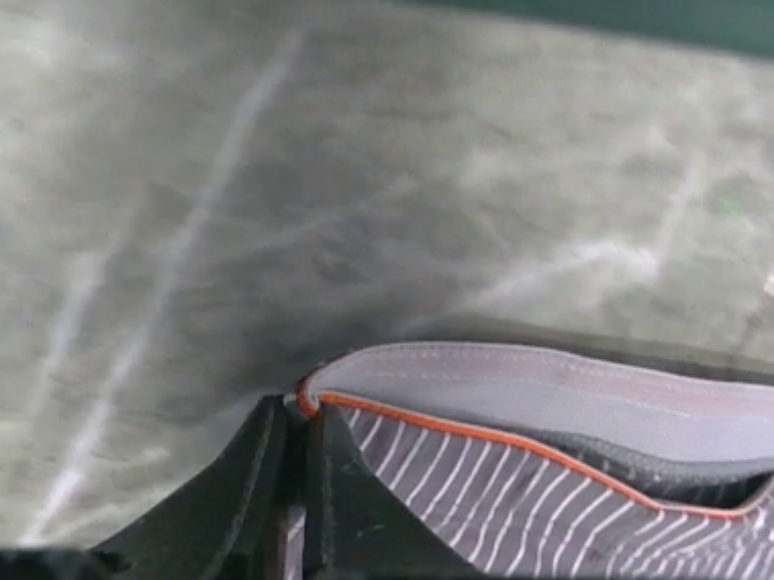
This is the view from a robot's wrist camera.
> how far is the smooth grey waistband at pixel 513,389 away from the gripper tips
(A) 9.0 centimetres
(B) 4.8 centimetres
(C) 2.6 centimetres
(B) 4.8 centimetres
> left shift needed to align gripper with the striped underwear at pixel 550,462?
(A) Yes
(B) No
(B) No
> How far does the camera sit from the striped underwear at pixel 550,462?
(A) 9.4 centimetres
(B) 34.8 centimetres
(C) 18.1 centimetres
(C) 18.1 centimetres
